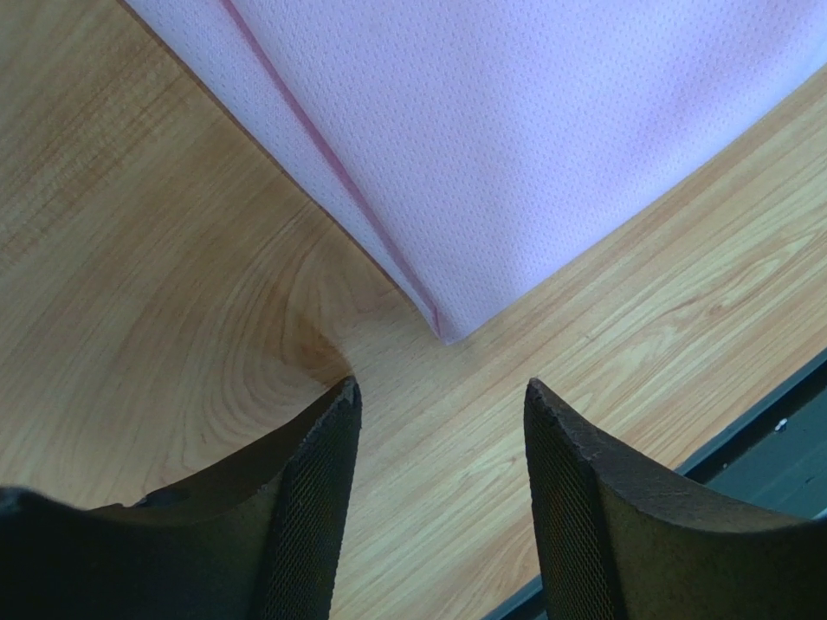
> Estimate the camera's range to the pink cloth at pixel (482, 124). In inches, please. Leave out the unit.
5
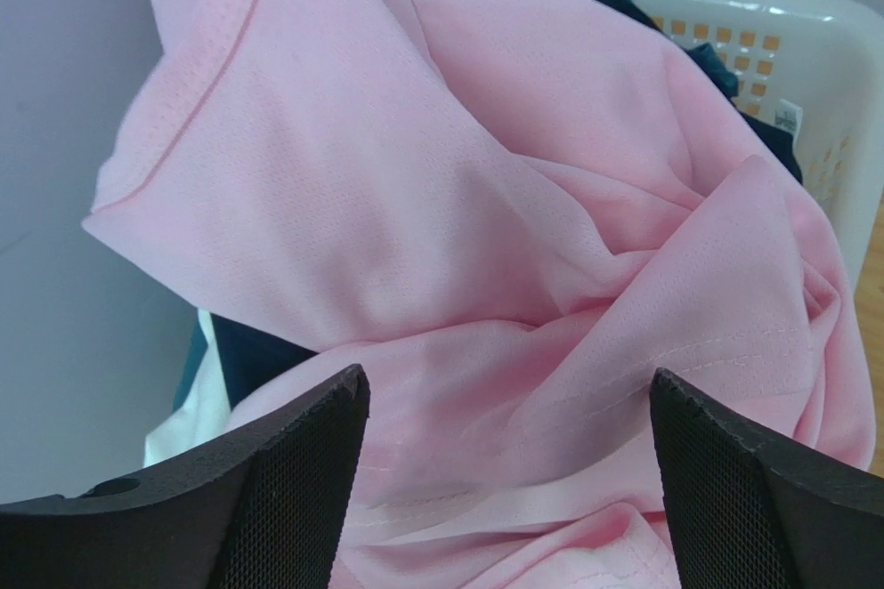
> Estimate the camera's range to the white basket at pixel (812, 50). In inches, please. Leave out the unit.
9
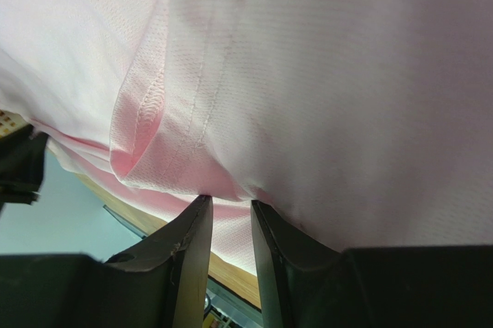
> Estimate the camera's range to the cloth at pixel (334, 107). In inches, please. Leave out the unit.
3
